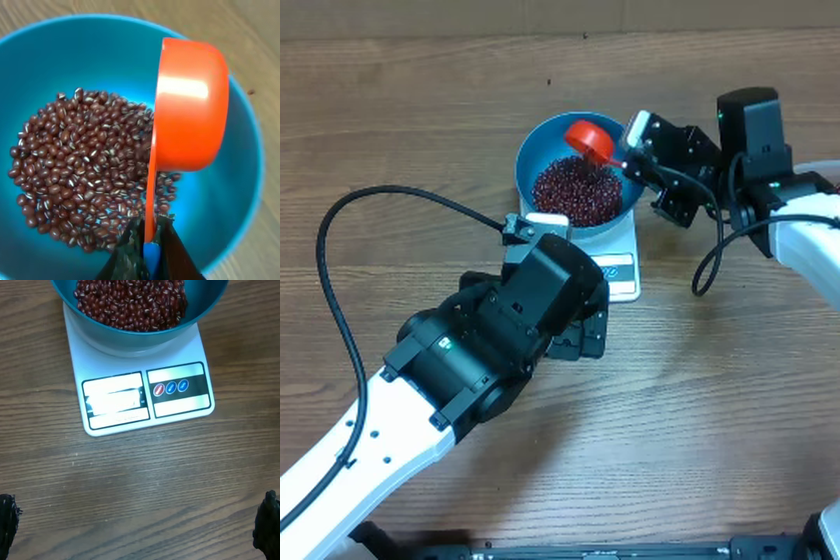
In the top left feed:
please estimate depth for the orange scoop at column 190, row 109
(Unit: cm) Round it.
9 cm
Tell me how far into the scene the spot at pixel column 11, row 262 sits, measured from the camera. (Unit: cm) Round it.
11 cm
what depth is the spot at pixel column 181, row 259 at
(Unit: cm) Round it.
6 cm
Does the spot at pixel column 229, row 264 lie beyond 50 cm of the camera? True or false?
false
